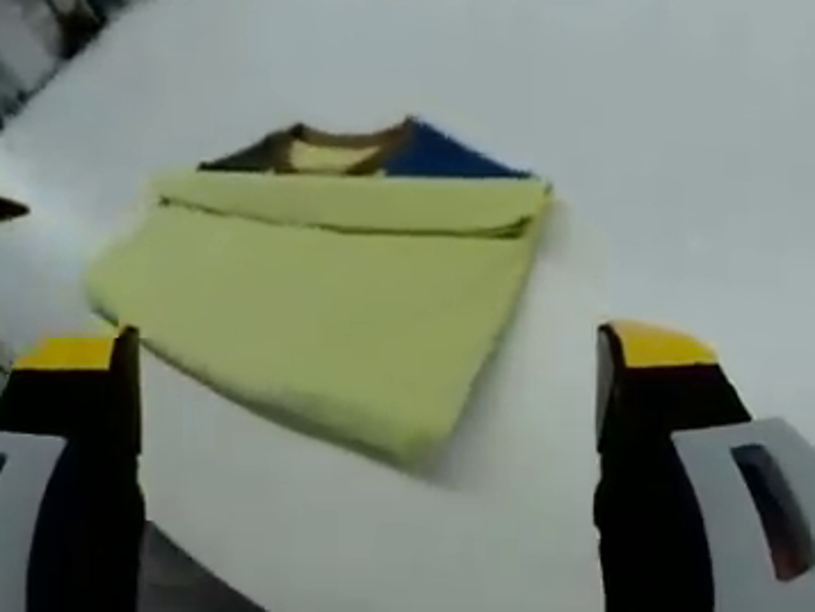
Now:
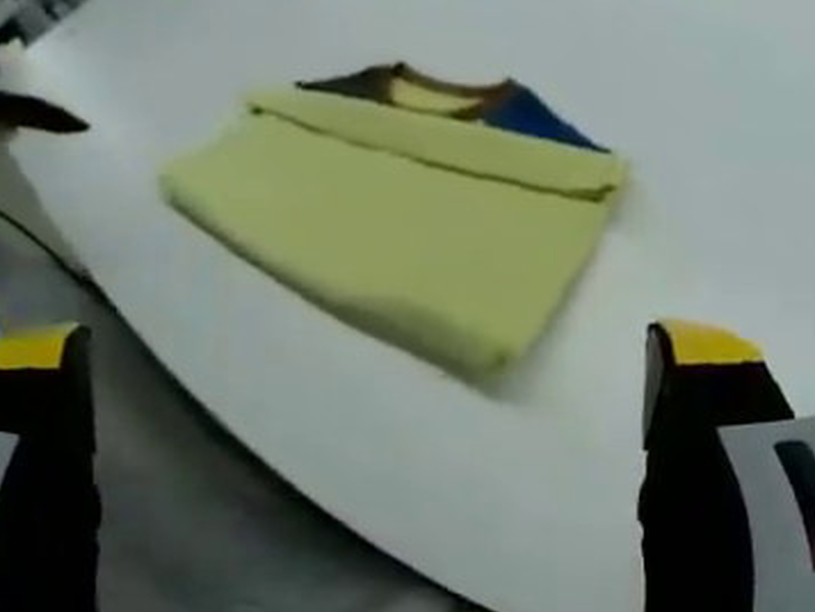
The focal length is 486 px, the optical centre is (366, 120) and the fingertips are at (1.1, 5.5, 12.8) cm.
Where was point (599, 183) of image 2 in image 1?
[515, 217]
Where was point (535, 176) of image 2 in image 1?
[445, 222]
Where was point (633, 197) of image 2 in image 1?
[559, 219]
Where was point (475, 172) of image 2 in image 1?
[382, 229]
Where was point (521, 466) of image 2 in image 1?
[470, 551]
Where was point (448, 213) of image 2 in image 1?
[356, 281]
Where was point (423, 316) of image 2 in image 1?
[343, 402]
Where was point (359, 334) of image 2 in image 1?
[280, 429]
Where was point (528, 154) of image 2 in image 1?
[435, 198]
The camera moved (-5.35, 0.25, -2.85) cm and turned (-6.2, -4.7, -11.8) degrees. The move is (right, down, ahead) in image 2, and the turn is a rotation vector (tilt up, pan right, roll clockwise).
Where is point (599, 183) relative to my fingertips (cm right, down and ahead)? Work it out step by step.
Match in image 1: (515, 217)
Lens distortion: too large to triangulate
Depth ≈ 27.1 cm
Right of the camera ≈ 14.2 cm
Down from the camera ≈ 3.9 cm
Offset = (right, down, depth) - fingertips = (14.2, 3.9, 27.1) - (1.1, 5.5, 12.8) = (13.1, -1.6, 14.3) cm
Between the fingers? no
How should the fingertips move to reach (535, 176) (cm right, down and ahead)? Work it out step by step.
Match in image 1: (445, 222)
Lens distortion: too large to triangulate
Depth ≈ 30.1 cm
Right of the camera ≈ 11.0 cm
Down from the camera ≈ 3.7 cm
Offset = (right, down, depth) - fingertips = (11.0, 3.7, 30.1) - (1.1, 5.5, 12.8) = (9.9, -1.8, 17.3) cm
Between the fingers? no
